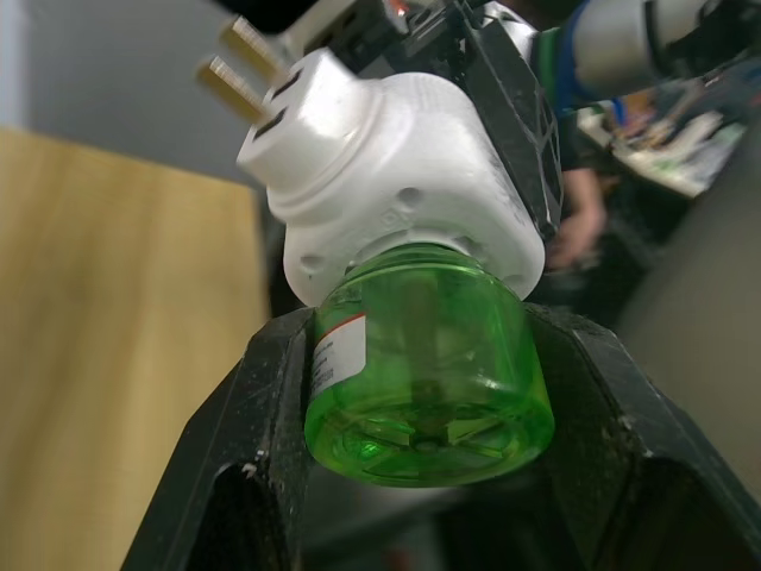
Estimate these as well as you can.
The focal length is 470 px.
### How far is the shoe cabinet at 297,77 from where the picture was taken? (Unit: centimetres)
This photo doesn't show any shoe cabinet.

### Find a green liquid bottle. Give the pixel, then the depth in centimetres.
429,369, 6.7 centimeters

